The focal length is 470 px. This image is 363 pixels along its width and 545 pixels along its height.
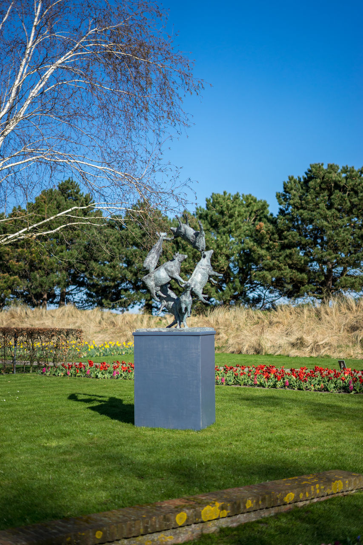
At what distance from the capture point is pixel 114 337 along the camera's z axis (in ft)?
64.4

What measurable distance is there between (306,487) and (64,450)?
2652 mm

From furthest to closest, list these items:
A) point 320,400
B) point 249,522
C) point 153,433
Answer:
point 320,400 > point 153,433 > point 249,522

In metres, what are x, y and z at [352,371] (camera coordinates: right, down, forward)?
(3.57, 2.05, 9.74)

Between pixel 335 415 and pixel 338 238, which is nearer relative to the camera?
pixel 335 415

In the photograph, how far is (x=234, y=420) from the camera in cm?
646

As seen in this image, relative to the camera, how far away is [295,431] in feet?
19.3

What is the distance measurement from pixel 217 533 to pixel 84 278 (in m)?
28.8

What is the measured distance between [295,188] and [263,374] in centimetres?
1783

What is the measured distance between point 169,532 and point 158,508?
16 centimetres

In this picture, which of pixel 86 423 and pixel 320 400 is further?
pixel 320 400

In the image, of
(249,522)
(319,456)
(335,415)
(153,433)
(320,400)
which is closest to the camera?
(249,522)

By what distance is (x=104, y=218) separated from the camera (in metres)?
9.59

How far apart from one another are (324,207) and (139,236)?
16026 mm

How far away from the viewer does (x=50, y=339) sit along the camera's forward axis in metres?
12.9

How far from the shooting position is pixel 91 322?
71.2 ft

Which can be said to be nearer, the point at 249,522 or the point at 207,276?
the point at 249,522

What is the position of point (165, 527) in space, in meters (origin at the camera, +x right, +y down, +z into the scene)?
(-0.10, 1.55, 2.83)

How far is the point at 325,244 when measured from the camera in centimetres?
2414

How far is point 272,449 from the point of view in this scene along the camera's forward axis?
4.99 meters

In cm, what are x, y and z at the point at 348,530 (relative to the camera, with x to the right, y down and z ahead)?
(110, 170, 309)

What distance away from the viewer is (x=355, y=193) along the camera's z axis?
24484mm

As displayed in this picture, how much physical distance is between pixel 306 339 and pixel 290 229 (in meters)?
11.2
